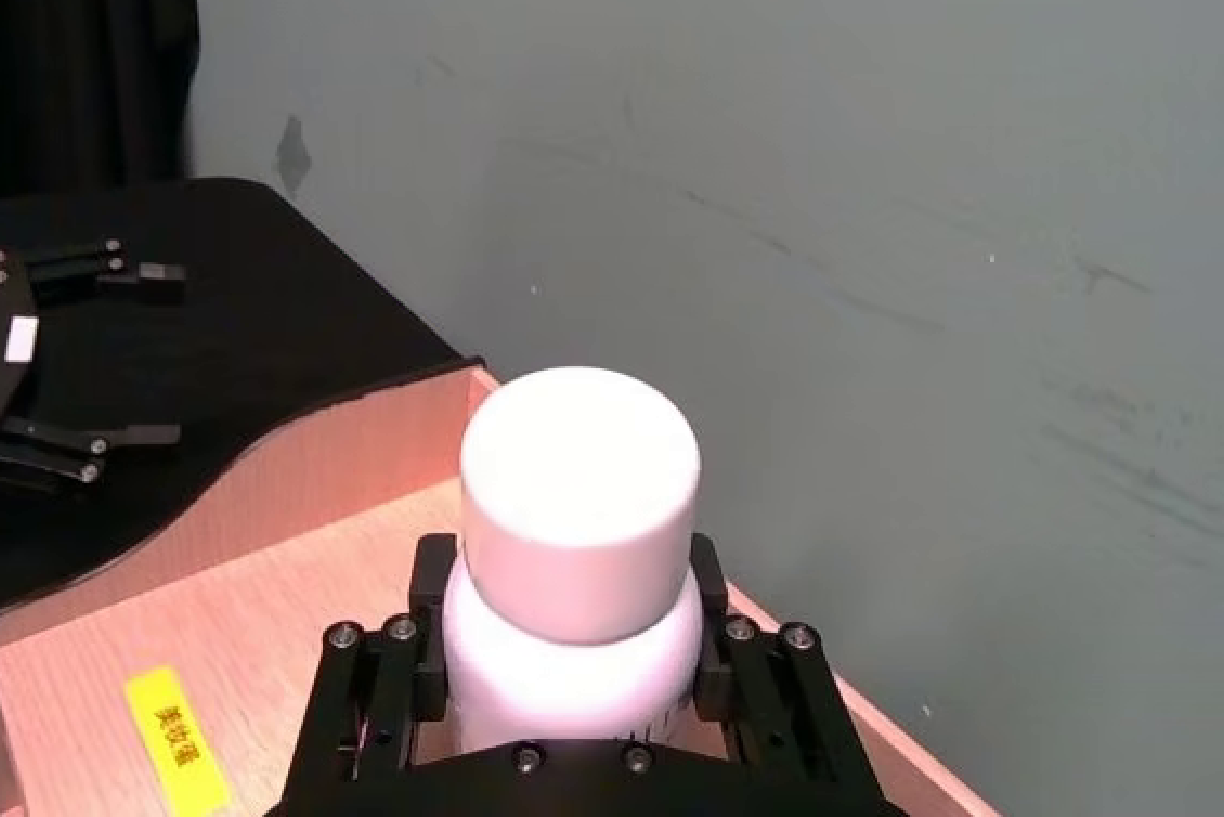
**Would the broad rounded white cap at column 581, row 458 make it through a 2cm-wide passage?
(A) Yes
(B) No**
(B)

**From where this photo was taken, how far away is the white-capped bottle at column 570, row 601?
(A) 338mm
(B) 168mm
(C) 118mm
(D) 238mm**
(C)

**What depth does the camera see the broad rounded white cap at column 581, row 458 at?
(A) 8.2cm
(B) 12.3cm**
(B)

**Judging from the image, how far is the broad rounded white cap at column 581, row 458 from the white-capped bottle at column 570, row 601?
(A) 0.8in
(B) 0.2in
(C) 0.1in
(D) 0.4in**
(A)

